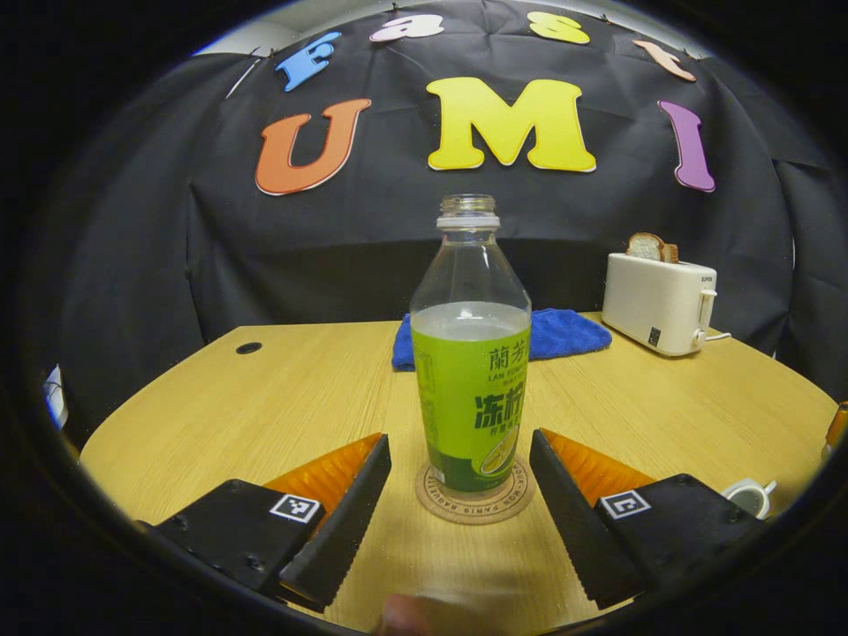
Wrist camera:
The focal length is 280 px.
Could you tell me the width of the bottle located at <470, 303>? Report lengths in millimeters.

54 mm.

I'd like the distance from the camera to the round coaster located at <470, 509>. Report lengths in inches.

6.0 in.

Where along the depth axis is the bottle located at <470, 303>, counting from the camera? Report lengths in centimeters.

12.0 cm.

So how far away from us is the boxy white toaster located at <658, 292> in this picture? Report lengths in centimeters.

33.7 cm.

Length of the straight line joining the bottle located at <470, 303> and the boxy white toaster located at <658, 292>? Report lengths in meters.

0.365 m.

